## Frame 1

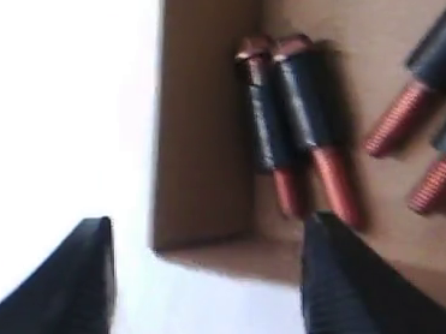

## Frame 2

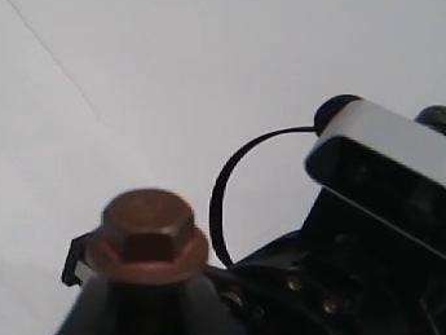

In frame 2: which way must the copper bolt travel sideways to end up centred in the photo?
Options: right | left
right
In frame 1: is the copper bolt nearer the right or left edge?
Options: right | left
right
